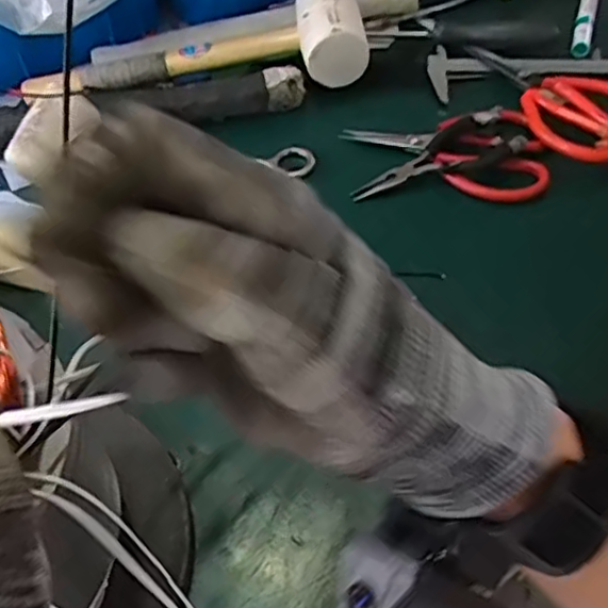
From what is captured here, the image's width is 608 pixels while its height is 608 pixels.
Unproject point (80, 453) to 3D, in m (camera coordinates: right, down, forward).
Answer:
(-0.111, 0.074, 0.347)

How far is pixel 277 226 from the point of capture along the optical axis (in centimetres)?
17.7

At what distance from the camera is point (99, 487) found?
1.142ft

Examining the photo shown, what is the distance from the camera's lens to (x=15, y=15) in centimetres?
53.5

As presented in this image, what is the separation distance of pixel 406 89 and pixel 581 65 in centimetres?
14.7

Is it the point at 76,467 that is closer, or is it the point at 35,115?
the point at 76,467

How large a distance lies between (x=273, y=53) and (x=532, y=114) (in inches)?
8.52

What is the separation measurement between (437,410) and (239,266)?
64mm

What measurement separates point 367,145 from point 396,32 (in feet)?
0.49

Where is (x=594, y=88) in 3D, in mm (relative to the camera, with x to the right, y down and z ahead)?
(230, -170, 571)

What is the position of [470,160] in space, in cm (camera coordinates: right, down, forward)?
(12.3, -10.7, 53.2)

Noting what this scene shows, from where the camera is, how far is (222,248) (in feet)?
0.55

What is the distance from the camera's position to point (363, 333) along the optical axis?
0.17 meters

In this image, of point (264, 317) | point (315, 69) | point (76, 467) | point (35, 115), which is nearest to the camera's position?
point (264, 317)

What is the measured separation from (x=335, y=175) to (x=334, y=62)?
0.09 m

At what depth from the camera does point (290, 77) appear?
1.920 feet

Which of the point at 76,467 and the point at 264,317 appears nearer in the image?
the point at 264,317

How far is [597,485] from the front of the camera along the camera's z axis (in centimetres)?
22.3

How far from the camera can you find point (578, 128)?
55.0 centimetres

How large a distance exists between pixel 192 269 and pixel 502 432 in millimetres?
97

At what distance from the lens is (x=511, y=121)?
1.816 feet

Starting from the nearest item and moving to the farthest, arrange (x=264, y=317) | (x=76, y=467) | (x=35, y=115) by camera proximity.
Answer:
(x=264, y=317) < (x=76, y=467) < (x=35, y=115)
